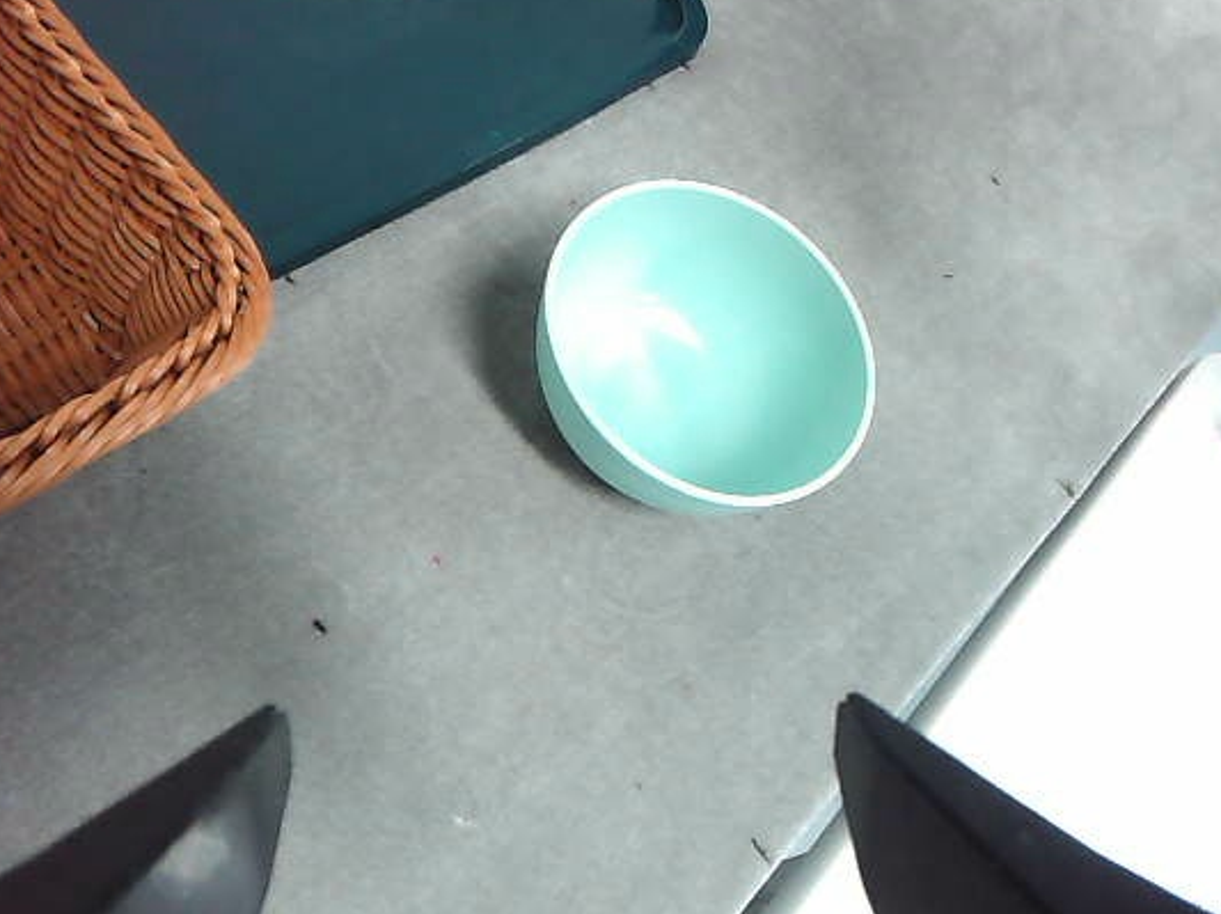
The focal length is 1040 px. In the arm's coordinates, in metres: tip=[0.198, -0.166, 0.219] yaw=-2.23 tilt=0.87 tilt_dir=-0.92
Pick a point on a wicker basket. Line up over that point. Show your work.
Wicker basket: at (108, 285)
Going straight down, the gripper lands at: (370, 895)
Gap right in the picture: about -0.095 m
Gap up in the picture: about 0.164 m
Picture right, in the arm's axes = (cos(yaw), sin(yaw)) = (cos(-2.23), sin(-2.23)) = (-0.612, -0.790)
Picture up, in the arm's axes = (-sin(yaw), cos(yaw)) = (0.790, -0.612)
Move = gap right * picture right + gap up * picture up = -0.095 * (-0.612, -0.790) + 0.164 * (0.790, -0.612) = (0.188, -0.025) m
Target = tip + move = (0.198, -0.166) + (0.188, -0.025) = (0.386, -0.191) m
Length of the move = sqrt(0.188^2 + (-0.025)^2) = 0.190 m
Lined up before the move (within 0.02 m)? 0.190 >= 0.02, so no
